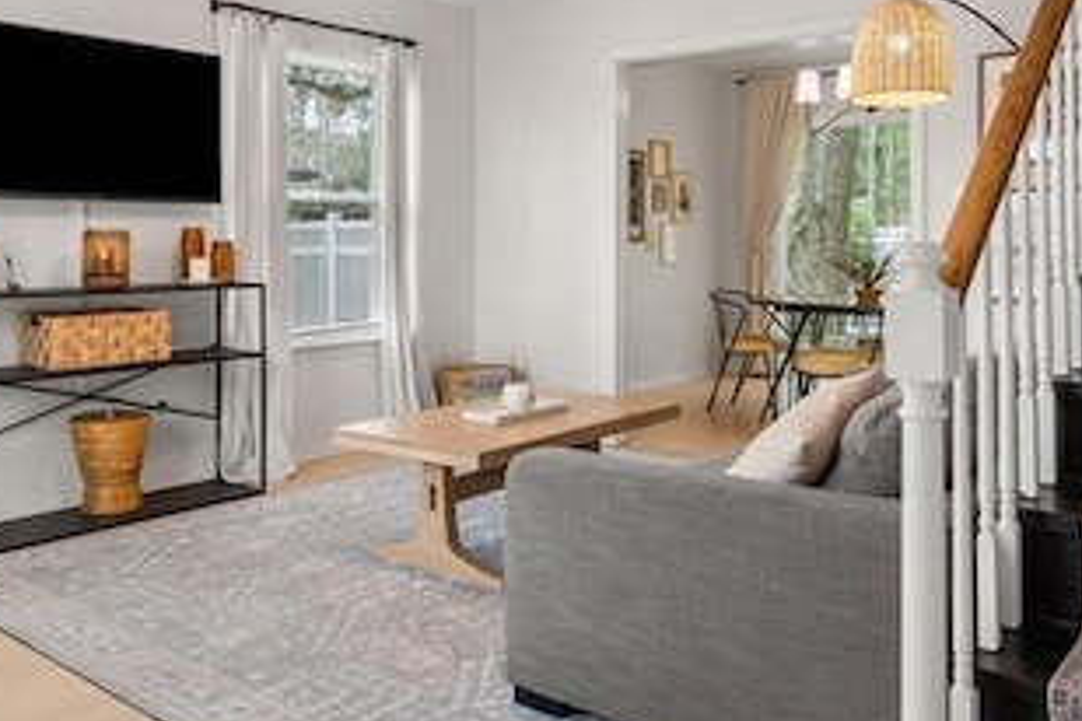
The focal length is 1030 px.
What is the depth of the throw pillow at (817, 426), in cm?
241.8
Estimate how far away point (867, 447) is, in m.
2.26
